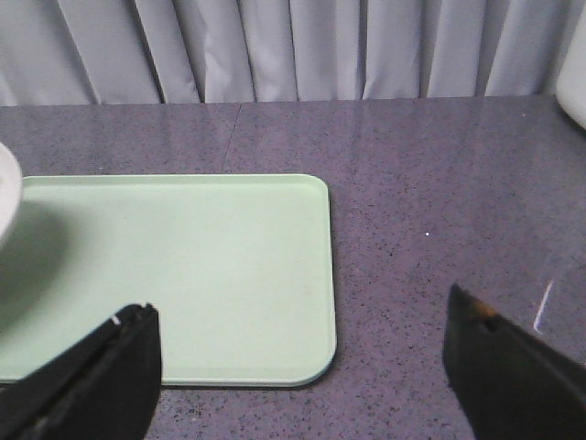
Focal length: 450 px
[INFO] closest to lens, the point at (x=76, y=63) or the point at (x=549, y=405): the point at (x=549, y=405)
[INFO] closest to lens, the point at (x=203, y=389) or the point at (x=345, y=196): the point at (x=203, y=389)
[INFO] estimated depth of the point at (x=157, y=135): 63.9 centimeters
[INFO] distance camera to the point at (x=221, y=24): 65.1 centimeters
